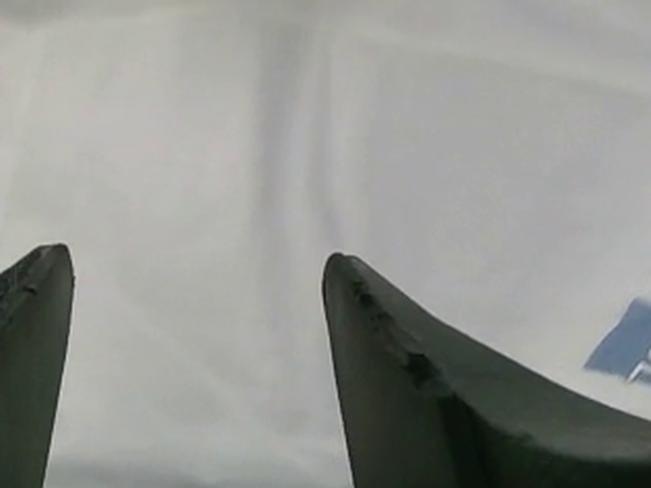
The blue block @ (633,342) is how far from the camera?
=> Close to 28.2 cm.
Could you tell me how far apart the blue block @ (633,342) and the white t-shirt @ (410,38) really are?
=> About 13.5 cm apart.
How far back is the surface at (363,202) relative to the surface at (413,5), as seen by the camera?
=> The gap is 3.6 cm.
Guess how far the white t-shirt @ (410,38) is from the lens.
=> The white t-shirt @ (410,38) sits about 21.1 cm away.
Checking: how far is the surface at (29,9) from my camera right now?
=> Maybe 19.7 cm.
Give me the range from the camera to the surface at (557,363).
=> The camera is 28.6 cm from the surface at (557,363).
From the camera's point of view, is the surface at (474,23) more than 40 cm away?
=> no
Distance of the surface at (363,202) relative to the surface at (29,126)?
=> About 9.9 cm, straight-line.
